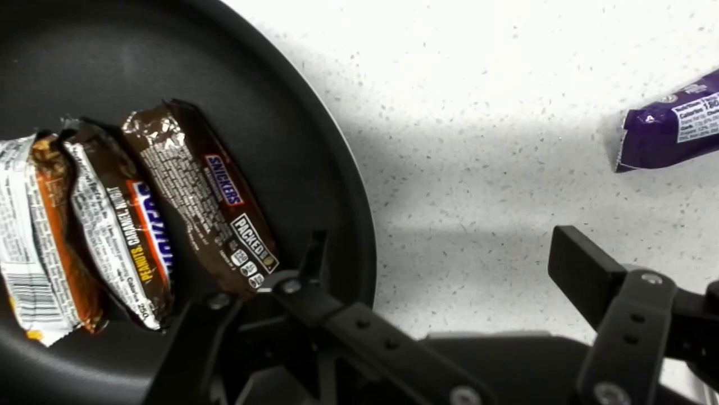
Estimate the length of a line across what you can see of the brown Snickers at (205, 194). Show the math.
True span ≈ 3.9 cm
Edge pixels: (177, 212), (241, 173)
Span in the image = √((241 - 177)² + (212 - 173)²) = 75 px
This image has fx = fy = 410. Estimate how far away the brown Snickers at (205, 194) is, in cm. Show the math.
Depth = focal length × true span / span in the image = 410 × 3.9 / 75 = 21.3 cm
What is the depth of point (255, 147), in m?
0.230
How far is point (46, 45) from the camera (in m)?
0.206
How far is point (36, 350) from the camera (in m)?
0.258
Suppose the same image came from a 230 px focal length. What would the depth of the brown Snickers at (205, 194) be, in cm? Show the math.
Depth = focal length × true span / span in the image = 230 × 3.9 / 75 = 12.0 cm
